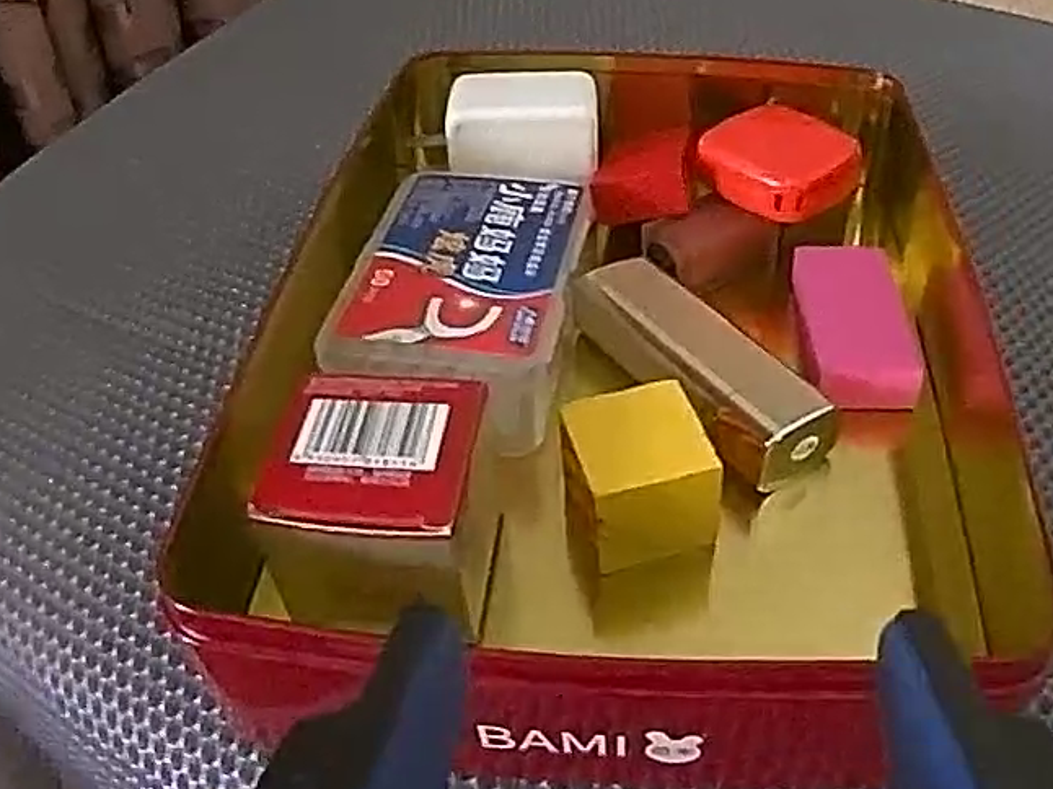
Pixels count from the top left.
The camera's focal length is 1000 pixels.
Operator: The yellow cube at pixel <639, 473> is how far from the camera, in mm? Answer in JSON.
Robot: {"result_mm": 228}
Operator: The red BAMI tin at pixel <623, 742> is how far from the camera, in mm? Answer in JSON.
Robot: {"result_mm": 186}
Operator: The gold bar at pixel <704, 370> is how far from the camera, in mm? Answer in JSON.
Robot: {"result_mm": 268}
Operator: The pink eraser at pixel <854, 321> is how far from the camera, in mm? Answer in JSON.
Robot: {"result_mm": 294}
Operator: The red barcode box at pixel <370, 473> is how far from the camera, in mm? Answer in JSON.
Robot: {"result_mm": 202}
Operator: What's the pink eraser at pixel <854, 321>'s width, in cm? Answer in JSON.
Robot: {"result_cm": 3.5}
